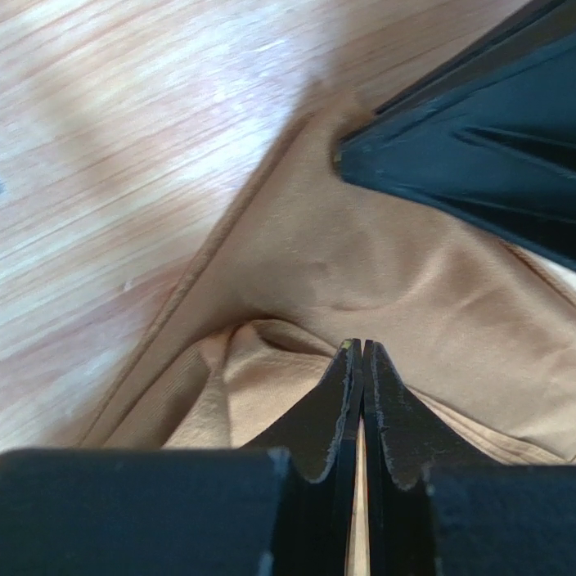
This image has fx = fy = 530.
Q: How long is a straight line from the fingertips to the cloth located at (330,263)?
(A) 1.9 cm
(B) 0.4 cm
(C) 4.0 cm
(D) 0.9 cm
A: C
